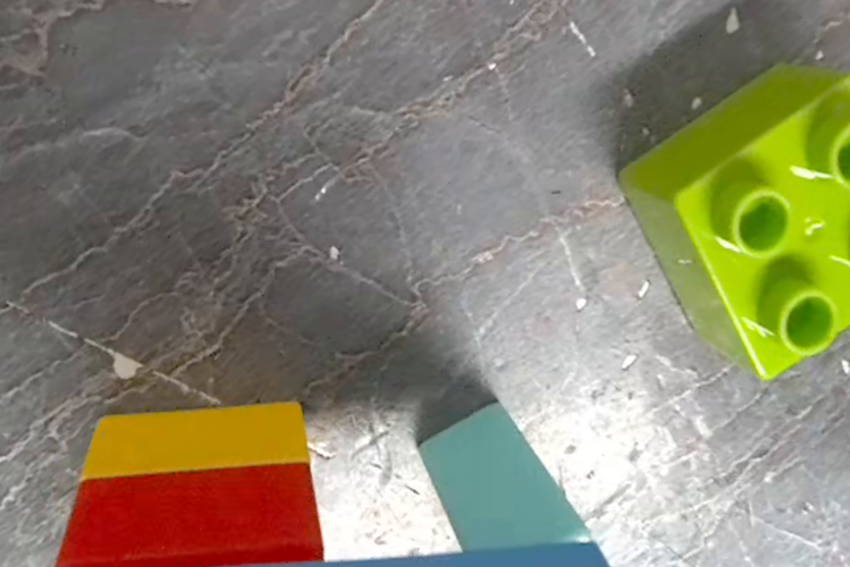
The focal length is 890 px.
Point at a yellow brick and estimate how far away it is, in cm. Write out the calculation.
Pixel: (208, 438)
Edges: (90, 448), (304, 431)
Size in the image = √((304 - 90)² + (448 - 431)²) = 215 px
True size ≈ 2.9 cm
Depth = focal length × true size / size in the image = 890 × 2.9 / 215 = 12.0 cm
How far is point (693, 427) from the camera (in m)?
0.15
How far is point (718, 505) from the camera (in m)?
0.15
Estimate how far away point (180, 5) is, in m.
0.12
